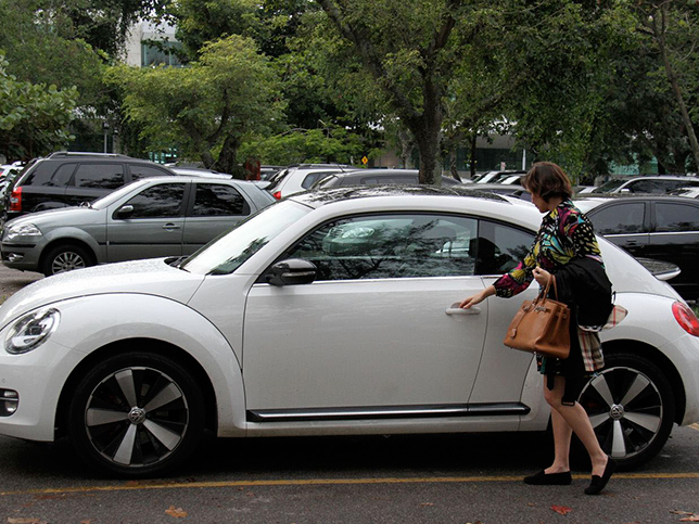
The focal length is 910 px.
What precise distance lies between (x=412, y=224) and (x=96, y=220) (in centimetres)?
863

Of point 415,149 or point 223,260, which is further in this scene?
point 415,149

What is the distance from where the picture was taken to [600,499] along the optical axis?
4.94m

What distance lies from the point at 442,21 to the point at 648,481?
9788 millimetres

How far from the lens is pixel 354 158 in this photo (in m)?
40.1

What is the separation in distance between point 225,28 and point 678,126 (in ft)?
62.1

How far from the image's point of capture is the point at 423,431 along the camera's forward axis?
5.15m

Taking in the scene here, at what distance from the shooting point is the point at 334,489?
4947mm

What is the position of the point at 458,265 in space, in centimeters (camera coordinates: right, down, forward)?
(64, 2, 529)

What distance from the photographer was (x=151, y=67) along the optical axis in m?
28.2

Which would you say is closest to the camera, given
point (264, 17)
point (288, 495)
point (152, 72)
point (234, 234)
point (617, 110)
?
point (288, 495)

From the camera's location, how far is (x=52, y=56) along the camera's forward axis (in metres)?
33.6

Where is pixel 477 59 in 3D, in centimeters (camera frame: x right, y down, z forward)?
(201, -319, 1428)

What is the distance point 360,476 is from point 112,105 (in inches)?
1586

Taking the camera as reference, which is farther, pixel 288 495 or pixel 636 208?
pixel 636 208

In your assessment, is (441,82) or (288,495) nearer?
(288,495)

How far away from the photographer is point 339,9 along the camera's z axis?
14.5m

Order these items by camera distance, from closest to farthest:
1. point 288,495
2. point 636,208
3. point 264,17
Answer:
point 288,495
point 636,208
point 264,17

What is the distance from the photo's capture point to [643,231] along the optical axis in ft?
42.1

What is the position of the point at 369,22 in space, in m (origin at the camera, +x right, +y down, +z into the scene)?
(0.31, -3.73, 14.11)

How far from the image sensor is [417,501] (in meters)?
4.79

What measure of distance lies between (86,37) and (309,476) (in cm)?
4366

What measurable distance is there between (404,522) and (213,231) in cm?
922
